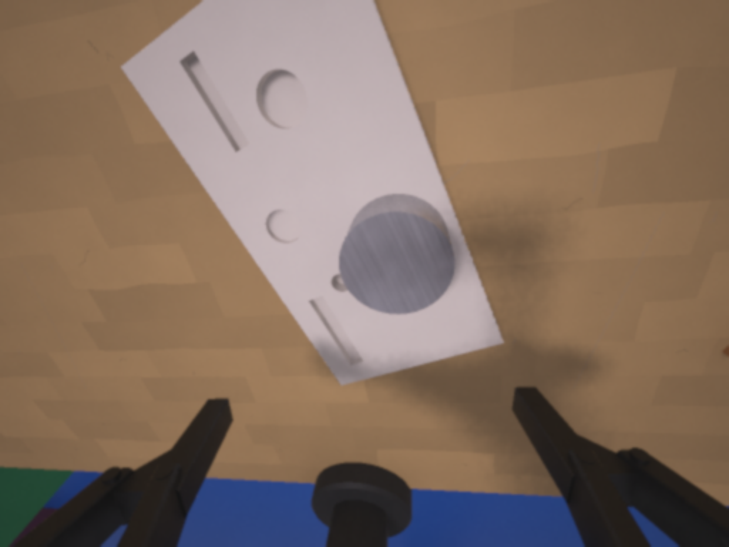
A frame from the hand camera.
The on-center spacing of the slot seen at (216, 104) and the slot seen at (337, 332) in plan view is 133 millimetres.
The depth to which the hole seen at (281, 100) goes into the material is 6 millimetres.
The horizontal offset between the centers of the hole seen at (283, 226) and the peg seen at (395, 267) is 60 millimetres.
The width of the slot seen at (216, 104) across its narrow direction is 8 millimetres.
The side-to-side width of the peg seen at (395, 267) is 51 millimetres.
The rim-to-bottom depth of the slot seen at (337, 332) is 5 millimetres.
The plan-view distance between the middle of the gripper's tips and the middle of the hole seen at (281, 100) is 111 millimetres.
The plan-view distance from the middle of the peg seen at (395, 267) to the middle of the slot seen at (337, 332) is 70 millimetres.
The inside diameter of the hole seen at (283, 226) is 19 millimetres.
